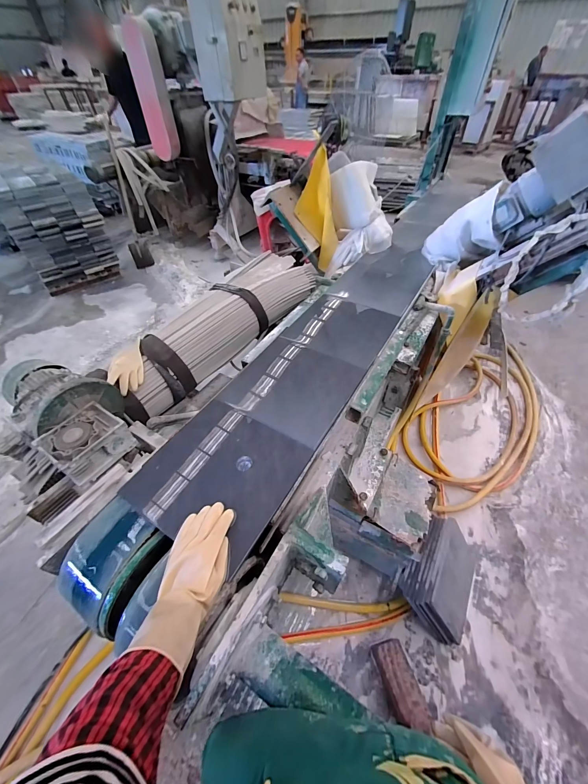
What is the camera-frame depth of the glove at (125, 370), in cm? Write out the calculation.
Edges: (126, 346), (125, 396)
True span across the line of sight ≈ 16.5 cm
Span in the image = √((126 − 125)² + (396 − 346)²) = 50 px
Focal length ≈ 300 px
Depth = focal length × true span / span in the image = 300 × 16.5 / 50 = 99.0 cm
